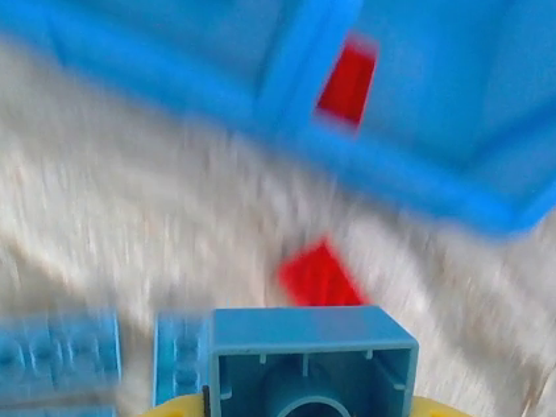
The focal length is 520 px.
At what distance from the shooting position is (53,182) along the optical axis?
27.7cm

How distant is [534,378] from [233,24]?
29.4cm

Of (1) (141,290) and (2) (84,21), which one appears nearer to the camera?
(2) (84,21)

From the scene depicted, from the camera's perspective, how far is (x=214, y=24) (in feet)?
1.049

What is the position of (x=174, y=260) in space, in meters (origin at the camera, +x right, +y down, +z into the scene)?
(-0.056, 0.029, 0.282)

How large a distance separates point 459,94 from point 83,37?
0.243 metres

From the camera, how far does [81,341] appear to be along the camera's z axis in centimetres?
24.1

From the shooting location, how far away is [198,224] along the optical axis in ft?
0.954

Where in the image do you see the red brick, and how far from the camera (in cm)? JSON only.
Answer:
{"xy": [345, 83], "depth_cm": 30.9}

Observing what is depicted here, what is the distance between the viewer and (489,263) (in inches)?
13.18

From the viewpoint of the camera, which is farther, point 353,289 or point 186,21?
point 186,21

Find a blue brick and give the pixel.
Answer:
(312, 407)

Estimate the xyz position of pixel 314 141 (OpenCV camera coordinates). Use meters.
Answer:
(0.018, -0.033, 0.261)

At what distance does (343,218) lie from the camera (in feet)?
1.034

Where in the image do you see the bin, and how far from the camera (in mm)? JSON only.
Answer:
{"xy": [488, 116], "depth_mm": 347}

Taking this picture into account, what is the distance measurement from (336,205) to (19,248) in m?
0.176

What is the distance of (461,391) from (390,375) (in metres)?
0.262

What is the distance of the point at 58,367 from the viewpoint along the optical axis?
236 mm

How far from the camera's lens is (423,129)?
343mm

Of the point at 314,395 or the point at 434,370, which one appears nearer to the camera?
the point at 314,395
